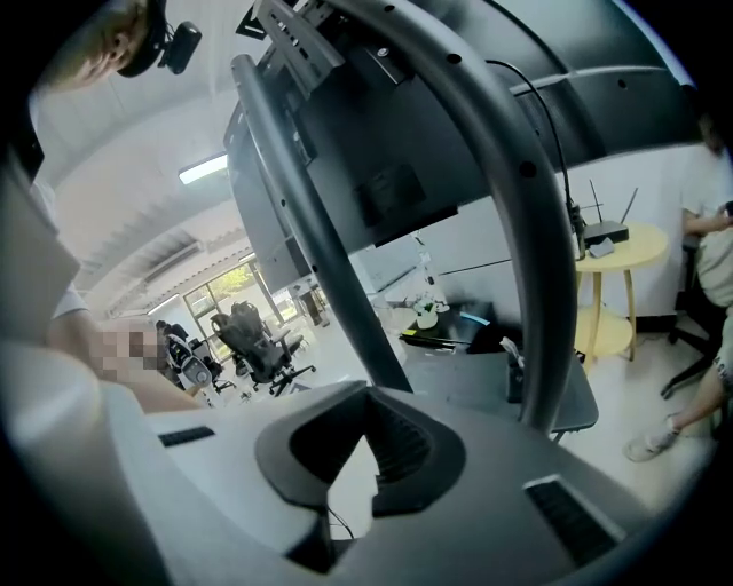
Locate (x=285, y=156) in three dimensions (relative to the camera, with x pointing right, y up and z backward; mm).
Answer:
(-104, 174, -179)

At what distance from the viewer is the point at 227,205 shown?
2350 millimetres

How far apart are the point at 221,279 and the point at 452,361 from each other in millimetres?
5531

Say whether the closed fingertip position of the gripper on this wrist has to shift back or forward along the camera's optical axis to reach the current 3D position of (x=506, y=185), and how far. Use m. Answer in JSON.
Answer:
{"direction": "back", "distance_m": 0.021}

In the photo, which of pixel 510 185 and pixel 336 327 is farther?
pixel 336 327

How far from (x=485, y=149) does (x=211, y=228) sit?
4.236 meters

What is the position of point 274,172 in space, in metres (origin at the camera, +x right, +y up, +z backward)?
(-0.118, 0.152, -0.182)

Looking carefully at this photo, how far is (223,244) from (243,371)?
2811 millimetres

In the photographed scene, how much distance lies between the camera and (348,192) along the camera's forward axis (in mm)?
244

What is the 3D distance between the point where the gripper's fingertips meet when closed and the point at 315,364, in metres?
2.338

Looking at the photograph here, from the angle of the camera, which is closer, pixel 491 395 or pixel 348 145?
pixel 348 145

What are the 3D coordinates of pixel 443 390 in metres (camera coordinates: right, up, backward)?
(0.192, -0.248, -0.373)

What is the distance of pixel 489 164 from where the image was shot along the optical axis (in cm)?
8.7

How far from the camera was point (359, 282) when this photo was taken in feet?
0.729

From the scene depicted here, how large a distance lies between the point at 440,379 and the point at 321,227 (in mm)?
455

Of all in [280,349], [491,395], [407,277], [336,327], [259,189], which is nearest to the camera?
[491,395]

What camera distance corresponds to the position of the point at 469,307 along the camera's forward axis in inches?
36.60

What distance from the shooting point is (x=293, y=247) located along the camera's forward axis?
392mm

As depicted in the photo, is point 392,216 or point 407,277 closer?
point 392,216

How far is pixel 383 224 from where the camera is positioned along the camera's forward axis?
23.7 cm

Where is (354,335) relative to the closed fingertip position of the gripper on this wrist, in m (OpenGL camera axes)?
(-0.008, -0.007, -0.118)

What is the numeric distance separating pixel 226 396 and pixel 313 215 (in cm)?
346.7

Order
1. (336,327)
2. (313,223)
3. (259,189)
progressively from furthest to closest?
(336,327)
(259,189)
(313,223)

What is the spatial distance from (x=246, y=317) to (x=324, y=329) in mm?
1562

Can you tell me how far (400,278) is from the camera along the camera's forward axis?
105.4 centimetres

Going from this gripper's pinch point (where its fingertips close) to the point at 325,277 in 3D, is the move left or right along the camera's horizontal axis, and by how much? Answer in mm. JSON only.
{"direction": "left", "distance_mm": 41}

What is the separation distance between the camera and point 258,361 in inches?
58.66
